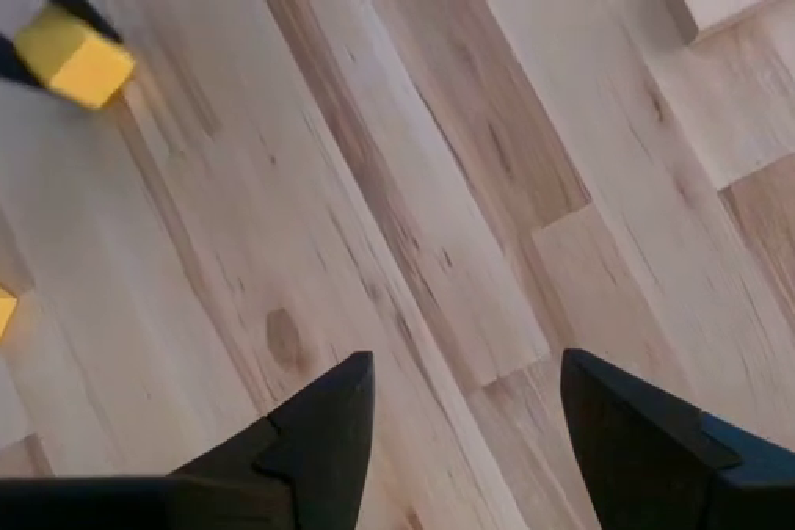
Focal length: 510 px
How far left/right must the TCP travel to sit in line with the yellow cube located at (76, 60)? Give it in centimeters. Around 16.0 cm to the left.
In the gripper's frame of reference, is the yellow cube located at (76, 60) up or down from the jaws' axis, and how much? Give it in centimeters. It's 7.0 cm up.
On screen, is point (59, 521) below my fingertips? Yes.
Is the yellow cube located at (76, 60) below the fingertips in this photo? No.
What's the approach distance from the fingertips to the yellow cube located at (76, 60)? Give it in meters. Around 0.140 m forward.
